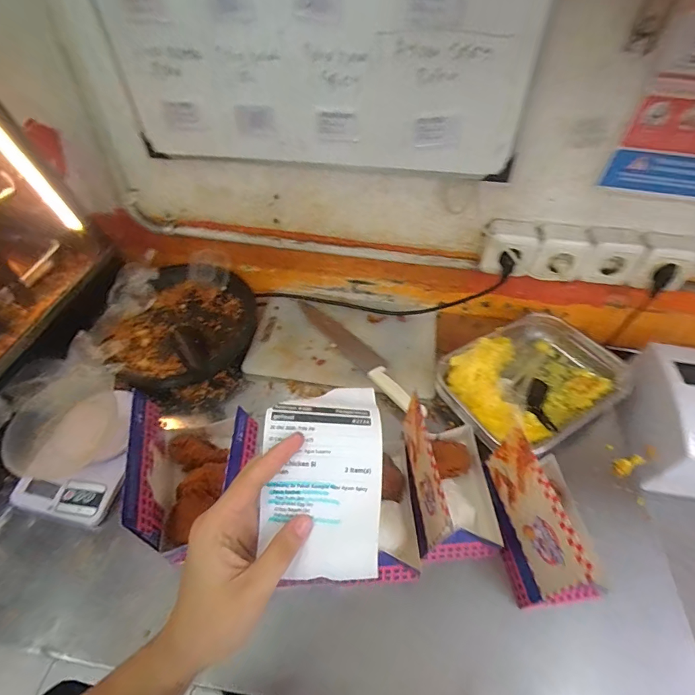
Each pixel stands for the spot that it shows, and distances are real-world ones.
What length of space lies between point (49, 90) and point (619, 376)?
1032 mm

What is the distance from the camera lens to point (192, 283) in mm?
821

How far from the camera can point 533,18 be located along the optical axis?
477 mm

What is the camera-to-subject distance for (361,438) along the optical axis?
0.886ft

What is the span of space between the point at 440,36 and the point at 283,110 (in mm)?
240

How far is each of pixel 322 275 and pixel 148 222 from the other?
373 mm

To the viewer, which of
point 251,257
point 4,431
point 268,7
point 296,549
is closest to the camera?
point 296,549

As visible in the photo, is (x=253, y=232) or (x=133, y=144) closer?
(x=133, y=144)

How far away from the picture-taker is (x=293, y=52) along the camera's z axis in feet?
1.810

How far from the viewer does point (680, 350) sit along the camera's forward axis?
0.698m

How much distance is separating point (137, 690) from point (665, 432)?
0.742m

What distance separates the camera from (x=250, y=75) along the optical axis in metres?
0.585

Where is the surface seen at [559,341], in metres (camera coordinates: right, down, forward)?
(0.402, -0.011, 0.767)

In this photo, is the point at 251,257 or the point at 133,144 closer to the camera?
the point at 133,144

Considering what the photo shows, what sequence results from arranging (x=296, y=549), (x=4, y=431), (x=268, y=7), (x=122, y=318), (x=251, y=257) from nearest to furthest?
(x=296, y=549)
(x=268, y=7)
(x=4, y=431)
(x=122, y=318)
(x=251, y=257)

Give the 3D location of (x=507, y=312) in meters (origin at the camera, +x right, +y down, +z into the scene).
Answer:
(0.336, -0.073, 0.845)

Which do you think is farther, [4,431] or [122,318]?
[122,318]

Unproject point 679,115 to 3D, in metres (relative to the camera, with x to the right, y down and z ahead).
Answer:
(0.457, -0.320, 0.555)

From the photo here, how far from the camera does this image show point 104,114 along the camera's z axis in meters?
0.633

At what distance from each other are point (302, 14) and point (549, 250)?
50.0 centimetres

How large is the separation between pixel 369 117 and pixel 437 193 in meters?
0.163

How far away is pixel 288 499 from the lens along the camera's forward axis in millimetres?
265

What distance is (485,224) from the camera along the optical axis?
27.44 inches
